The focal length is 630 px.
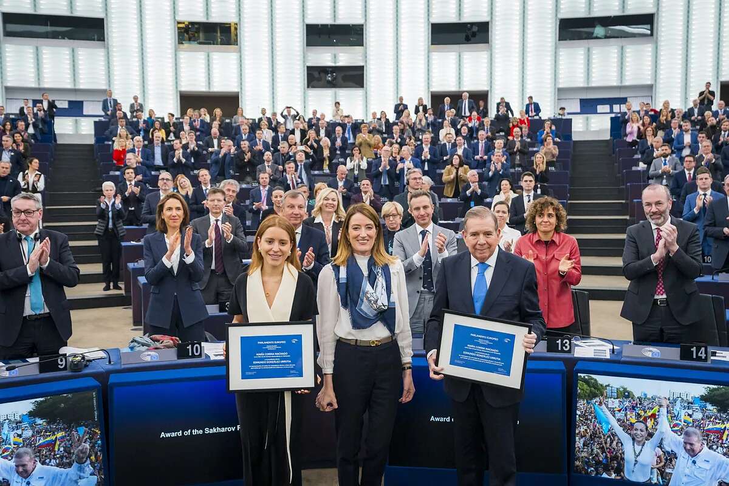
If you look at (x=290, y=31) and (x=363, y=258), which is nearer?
(x=363, y=258)

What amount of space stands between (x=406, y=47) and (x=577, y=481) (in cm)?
1929

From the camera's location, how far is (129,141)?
479 inches

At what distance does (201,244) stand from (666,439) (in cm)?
284

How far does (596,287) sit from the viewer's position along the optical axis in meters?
8.37

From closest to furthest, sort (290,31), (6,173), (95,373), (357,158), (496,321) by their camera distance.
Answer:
(496,321) < (95,373) < (6,173) < (357,158) < (290,31)

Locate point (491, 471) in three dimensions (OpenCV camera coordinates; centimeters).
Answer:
(53, 96, 262)

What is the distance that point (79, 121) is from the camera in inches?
801

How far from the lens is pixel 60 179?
12898 mm

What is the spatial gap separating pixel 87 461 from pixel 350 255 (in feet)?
4.85

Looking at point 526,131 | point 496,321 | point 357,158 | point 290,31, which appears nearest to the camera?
point 496,321

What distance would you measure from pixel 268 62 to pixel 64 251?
18.1m

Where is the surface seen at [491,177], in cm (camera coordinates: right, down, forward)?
(217, -113, 1073)

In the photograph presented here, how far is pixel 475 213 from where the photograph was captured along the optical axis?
266cm

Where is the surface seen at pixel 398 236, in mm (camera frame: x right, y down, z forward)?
(226, -47, 4203)

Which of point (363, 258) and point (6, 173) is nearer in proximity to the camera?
point (363, 258)

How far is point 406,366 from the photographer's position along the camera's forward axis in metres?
2.84

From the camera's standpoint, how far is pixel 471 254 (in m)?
2.73

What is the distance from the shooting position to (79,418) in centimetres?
278

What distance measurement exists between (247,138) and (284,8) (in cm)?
900

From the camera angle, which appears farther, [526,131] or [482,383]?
[526,131]

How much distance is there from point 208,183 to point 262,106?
1309cm

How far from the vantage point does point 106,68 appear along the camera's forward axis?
20.0 meters
